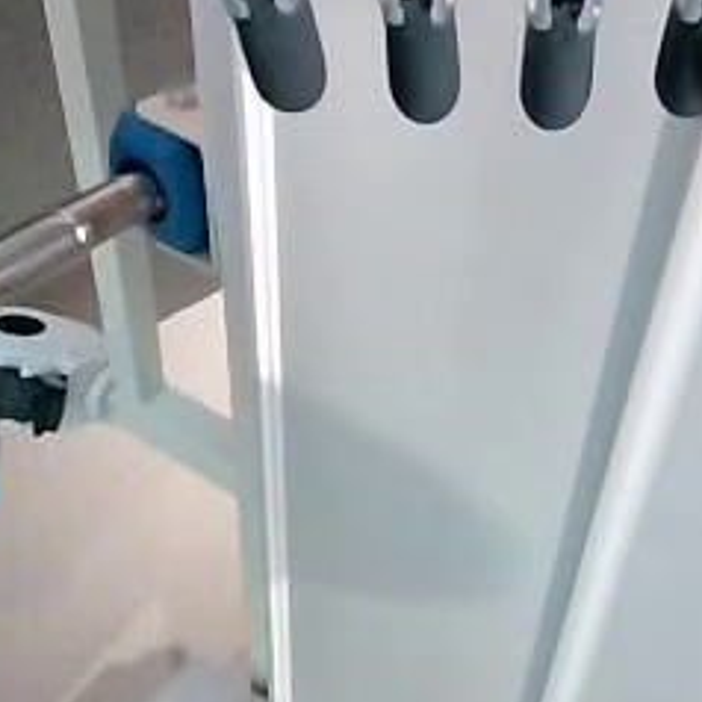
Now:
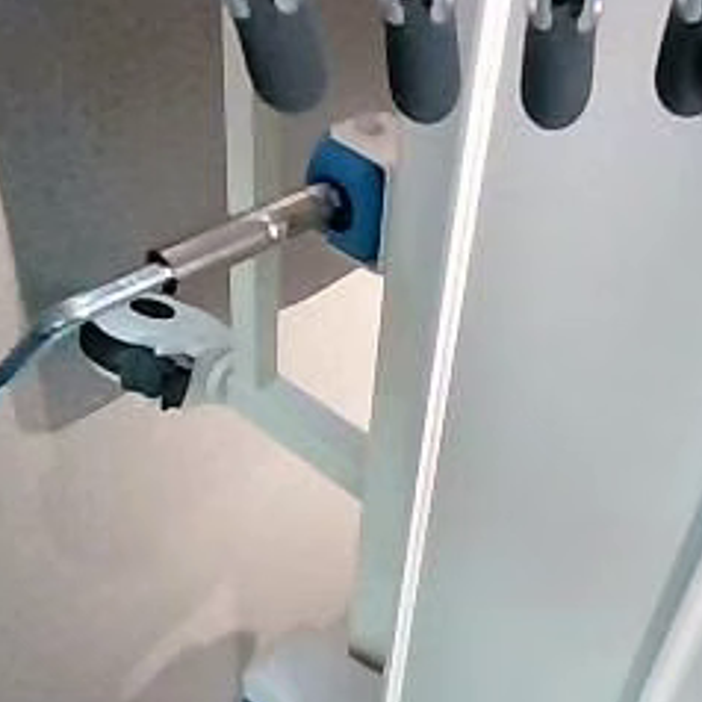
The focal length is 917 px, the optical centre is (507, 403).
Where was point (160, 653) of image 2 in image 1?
[84, 684]
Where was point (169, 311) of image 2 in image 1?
[38, 325]
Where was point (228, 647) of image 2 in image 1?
[162, 665]
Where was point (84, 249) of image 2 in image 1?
out of view
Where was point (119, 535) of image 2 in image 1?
[18, 567]
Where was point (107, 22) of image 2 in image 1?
out of view
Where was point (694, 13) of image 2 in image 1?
on the gripper
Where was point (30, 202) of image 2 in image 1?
out of view
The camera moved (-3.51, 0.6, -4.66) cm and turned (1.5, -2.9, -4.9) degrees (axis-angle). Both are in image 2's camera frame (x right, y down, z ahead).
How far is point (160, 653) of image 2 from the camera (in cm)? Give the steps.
In image 1: (84, 684)
Lens distortion: small
With the camera's turn undone = (84, 684) rotated by (-1.5, 2.9, 4.9) degrees = (113, 669)
Parallax in x = 113 − 160 = -47 px
Pixels from centre = 113 − 507 = -394 px
Depth = (focal length × move right − pixels from centre × move ahead) ÷ parallax = (917 × (-3.51) − (-394) × (-4.66)) ÷ (-47) = (-3218.67 − 1836.04) ÷ (-47) = -5054.71 ÷ (-47) = 107.5 cm
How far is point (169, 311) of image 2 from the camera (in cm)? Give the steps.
In image 1: (38, 325)
Lens distortion: small
With the camera's turn undone = (38, 325) rotated by (-1.5, 2.9, 4.9) degrees = (103, 314)
Parallax in x = 103 − 169 = -66 px
Pixels from centre = 103 − 507 = -404 px
Depth = (focal length × move right − pixels from centre × move ahead) ÷ parallax = (917 × (-3.51) − (-404) × (-4.66)) ÷ (-66) = (-3218.67 − 1882.64) ÷ (-66) = -5101.31 ÷ (-66) = 77.3 cm
